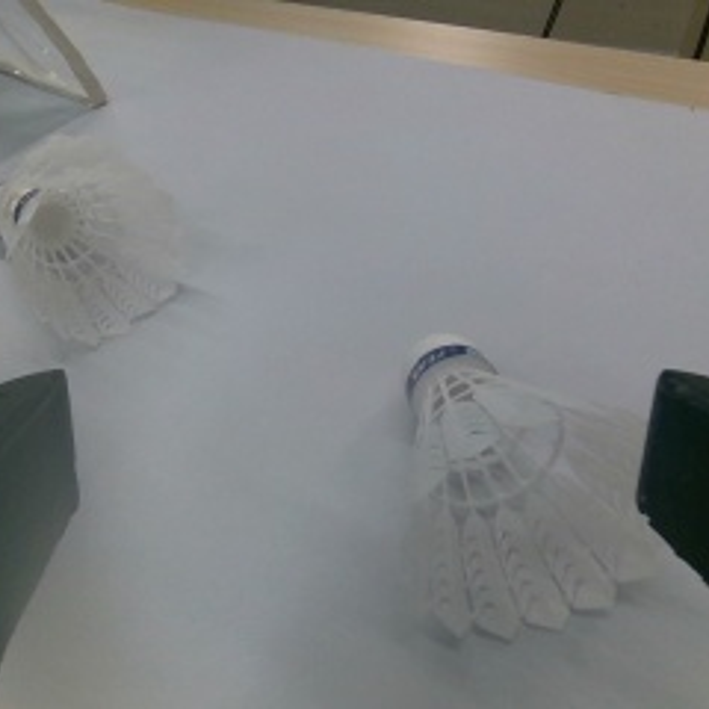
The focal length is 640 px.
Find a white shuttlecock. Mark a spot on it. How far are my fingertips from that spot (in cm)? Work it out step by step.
Where the fingertips would meet: at (348, 391), depth ≈ 11.2 cm
White shuttlecock: at (78, 214), depth ≈ 24.1 cm
Ahead = object depth − fingertip depth = 24.1 − 11.2 = 12.9 cm
Right of the fingertips ≈ -9.1 cm
Down from the fingertips ≈ -5.9 cm
Total distance = √(ahead² + right² + down²) = √(12.9² + (-9.1)² + (-5.9)²) = 16.9 cm
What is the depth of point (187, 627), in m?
0.160
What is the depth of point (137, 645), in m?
0.159
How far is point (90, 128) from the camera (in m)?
0.363
